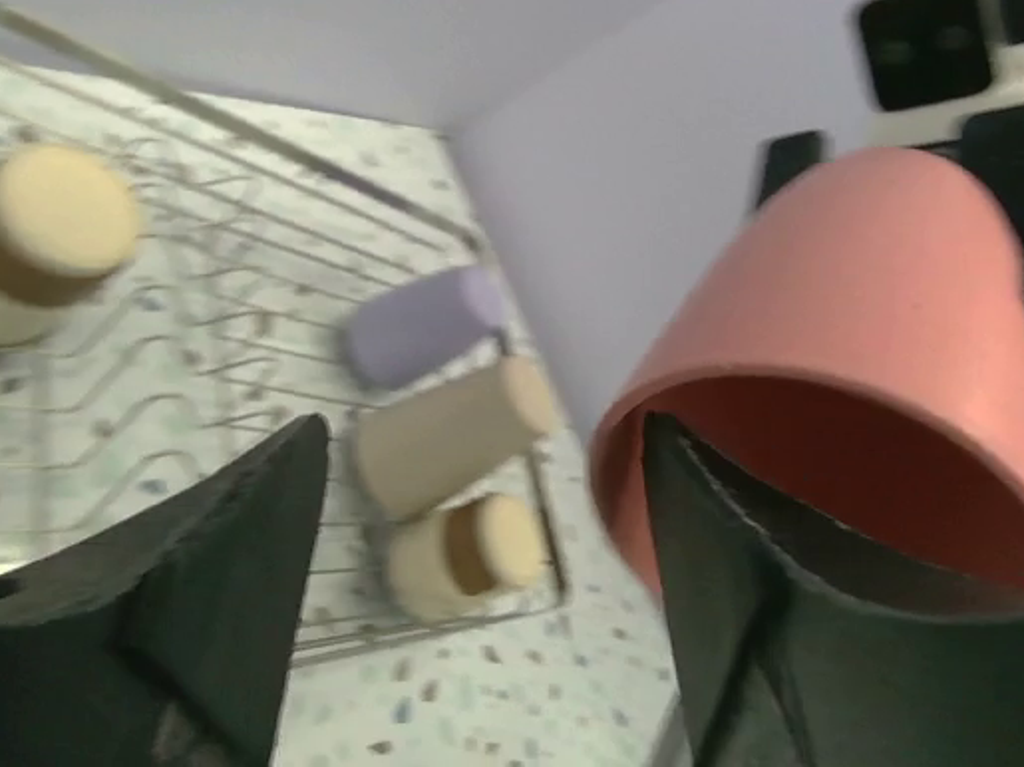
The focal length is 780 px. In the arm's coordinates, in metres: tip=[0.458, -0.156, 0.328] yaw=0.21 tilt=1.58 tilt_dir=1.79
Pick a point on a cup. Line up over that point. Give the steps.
Cup: at (855, 350)
Spot straight below the gripper: (486, 424)
Gap right in the image ≈ 0.002 m
Gap up in the image ≈ -0.014 m, after correcting for the viewing angle (in raw pixels, the point is above the landing spot)
Image right, in the arm's axes = (cos(yaw), sin(yaw)) = (cos(0.21), sin(0.21)) = (0.978, 0.208)
Image up, in the arm's axes = (-sin(yaw), cos(yaw)) = (-0.208, 0.978)
Move = gap right × image right + gap up × image up = 0.002 × (0.978, 0.208) + (-0.014) × (-0.208, 0.978) = (0.005, -0.013) m
Goal = tip + move = (0.458, -0.156) + (0.005, -0.013) = (0.463, -0.169) m
Distance to move = √(0.005² + (-0.013)²) = 0.014 m
Lined up before moving (within 0.02 m)? 0.014 < 0.02, so yes
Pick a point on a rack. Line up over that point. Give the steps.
Rack: at (24, 450)
Spot straight below the gripper: (486, 424)
Gap right in the image ≈ 0.018 m, after correcting for the viewing angle (in raw pixels, the point is left of the landing spot)
Gap up in the image ≈ 0.124 m, after correcting for the viewing angle (in raw pixels, the point is below the landing spot)
Image right, in the arm's axes = (cos(yaw), sin(yaw)) = (cos(0.21), sin(0.21)) = (0.978, 0.208)
Image up, in the arm's axes = (-sin(yaw), cos(yaw)) = (-0.208, 0.978)
Move = gap right × image right + gap up × image up = 0.018 × (0.978, 0.208) + 0.124 × (-0.208, 0.978) = (-0.008, 0.125) m
Goal = tip + move = (0.458, -0.156) + (-0.008, 0.125) = (0.450, -0.031) m
Distance to move = √((-0.008)² + 0.125²) = 0.125 m
Lined up before moving (within 0.02 m)? 0.125 ≥ 0.02, so no
